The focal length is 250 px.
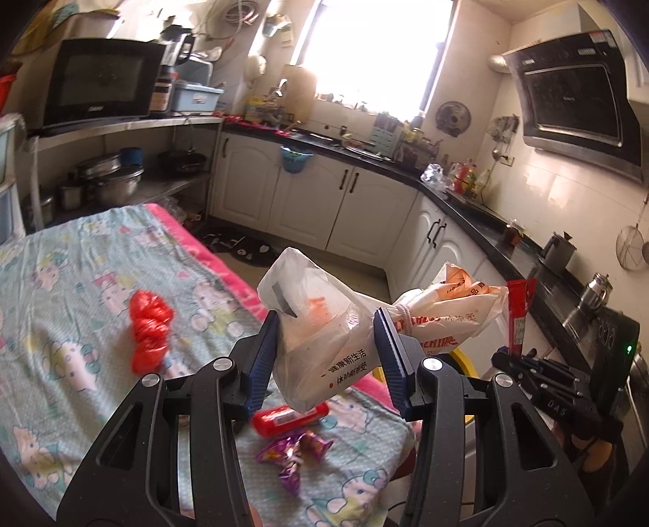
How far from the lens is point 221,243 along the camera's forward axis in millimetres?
1497

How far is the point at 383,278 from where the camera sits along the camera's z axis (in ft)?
5.564

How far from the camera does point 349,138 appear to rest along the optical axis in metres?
1.622

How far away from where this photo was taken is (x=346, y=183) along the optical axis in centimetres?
141.4

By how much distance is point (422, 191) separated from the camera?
4.400 ft

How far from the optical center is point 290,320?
0.367 ft

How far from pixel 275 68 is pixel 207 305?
76.87 inches

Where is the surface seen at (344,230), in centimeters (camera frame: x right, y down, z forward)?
(12.7, -17.2, 156.8)

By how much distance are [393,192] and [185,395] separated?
148.8 centimetres

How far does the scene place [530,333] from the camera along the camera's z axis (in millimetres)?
400

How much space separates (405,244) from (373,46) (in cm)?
165.0

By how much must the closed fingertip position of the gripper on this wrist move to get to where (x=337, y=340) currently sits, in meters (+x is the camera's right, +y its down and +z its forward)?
(0.006, 0.001, -0.026)

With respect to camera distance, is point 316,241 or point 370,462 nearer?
point 370,462

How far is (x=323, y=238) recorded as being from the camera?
5.290 feet

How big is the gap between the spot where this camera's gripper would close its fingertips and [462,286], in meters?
0.098

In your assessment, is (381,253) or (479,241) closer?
(479,241)

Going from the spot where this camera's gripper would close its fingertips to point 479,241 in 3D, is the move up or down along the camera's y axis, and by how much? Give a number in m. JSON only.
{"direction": "up", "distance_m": 0.087}

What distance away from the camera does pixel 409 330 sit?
0.130 meters

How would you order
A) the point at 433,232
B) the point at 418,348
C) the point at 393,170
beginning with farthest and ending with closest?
the point at 393,170 > the point at 433,232 > the point at 418,348

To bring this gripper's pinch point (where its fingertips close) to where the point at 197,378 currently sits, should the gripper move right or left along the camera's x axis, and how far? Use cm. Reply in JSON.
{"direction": "left", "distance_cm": 4.0}

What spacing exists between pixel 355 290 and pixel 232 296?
46.94 inches

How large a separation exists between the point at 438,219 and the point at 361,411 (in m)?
0.975

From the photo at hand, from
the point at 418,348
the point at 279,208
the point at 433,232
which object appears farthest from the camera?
the point at 279,208

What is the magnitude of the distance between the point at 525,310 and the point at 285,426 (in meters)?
0.271

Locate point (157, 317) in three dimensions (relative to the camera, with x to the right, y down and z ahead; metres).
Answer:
(-0.217, 0.077, 0.267)

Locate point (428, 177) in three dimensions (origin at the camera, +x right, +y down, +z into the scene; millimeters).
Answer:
(647, -498, 1405)
